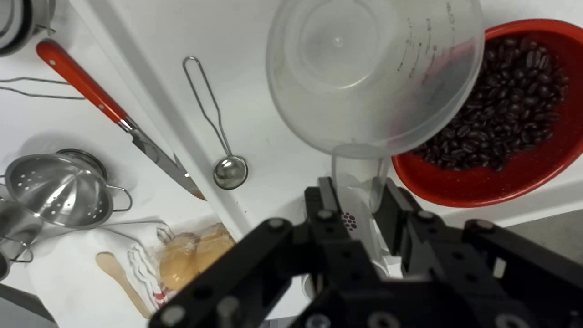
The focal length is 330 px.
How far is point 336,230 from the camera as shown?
4.68 inches

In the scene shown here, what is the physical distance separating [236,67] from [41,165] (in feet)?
0.706

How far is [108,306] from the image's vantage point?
44.3 centimetres

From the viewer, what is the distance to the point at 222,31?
278mm

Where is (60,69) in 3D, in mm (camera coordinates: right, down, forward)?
(-199, -81, 289)

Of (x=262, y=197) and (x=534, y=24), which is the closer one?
(x=534, y=24)

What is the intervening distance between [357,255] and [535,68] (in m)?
0.258

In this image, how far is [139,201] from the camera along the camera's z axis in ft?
1.265

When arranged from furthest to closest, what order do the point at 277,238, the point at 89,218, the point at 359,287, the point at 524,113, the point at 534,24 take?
the point at 89,218
the point at 524,113
the point at 534,24
the point at 277,238
the point at 359,287

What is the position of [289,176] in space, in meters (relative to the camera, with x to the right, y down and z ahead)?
(-0.001, 0.013, 0.358)

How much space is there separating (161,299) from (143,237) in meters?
0.092

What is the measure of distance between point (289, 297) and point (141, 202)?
0.251m

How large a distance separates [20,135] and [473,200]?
1.465 ft

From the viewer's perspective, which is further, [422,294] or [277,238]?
[277,238]

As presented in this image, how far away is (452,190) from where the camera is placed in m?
0.314

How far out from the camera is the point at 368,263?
0.095 m

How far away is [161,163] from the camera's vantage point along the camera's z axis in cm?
35.4

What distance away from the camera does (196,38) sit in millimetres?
282

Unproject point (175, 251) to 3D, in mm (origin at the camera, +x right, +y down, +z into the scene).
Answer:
(-131, 99, 379)

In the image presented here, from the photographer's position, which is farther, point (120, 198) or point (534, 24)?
point (120, 198)

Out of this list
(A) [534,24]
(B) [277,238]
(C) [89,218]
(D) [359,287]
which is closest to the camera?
(D) [359,287]

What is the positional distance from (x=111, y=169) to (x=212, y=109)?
140 millimetres

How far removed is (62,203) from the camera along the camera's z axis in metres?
0.348
